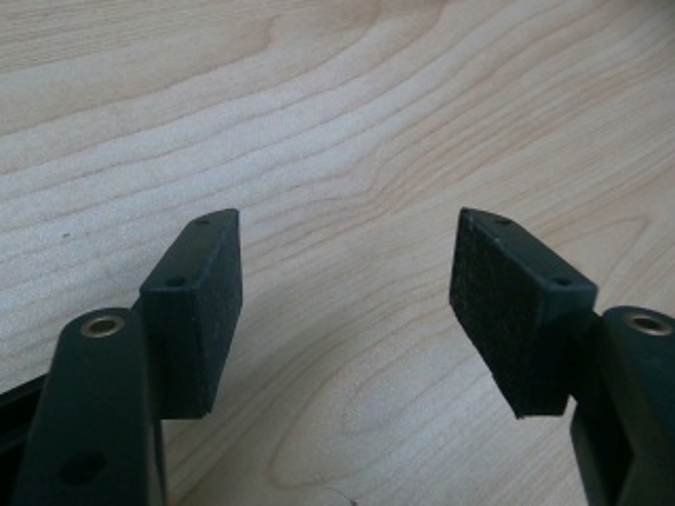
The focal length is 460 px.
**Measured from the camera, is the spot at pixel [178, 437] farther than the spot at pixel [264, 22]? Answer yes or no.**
No

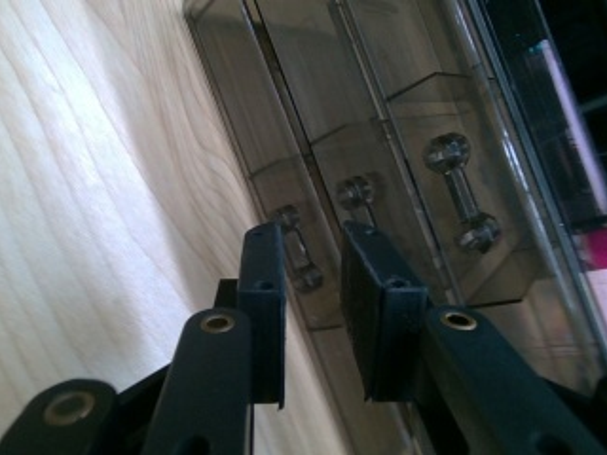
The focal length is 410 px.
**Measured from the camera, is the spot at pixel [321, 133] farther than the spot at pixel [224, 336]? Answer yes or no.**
Yes

